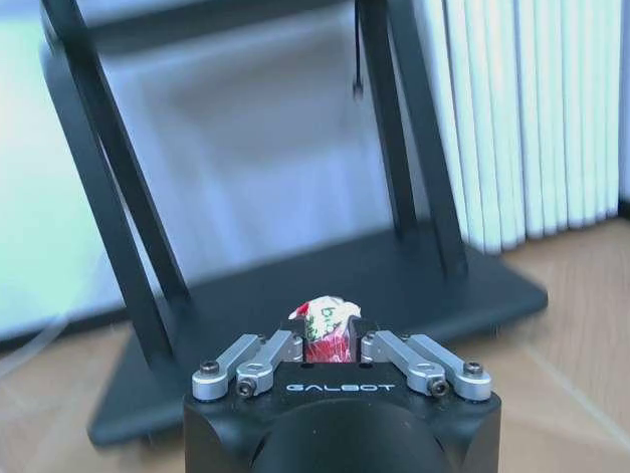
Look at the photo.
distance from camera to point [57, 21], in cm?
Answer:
63.2
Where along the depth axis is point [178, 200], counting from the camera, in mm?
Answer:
898
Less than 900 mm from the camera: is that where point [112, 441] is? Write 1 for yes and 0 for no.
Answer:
1
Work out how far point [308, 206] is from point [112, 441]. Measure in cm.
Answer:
60.9
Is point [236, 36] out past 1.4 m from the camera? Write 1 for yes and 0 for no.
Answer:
0
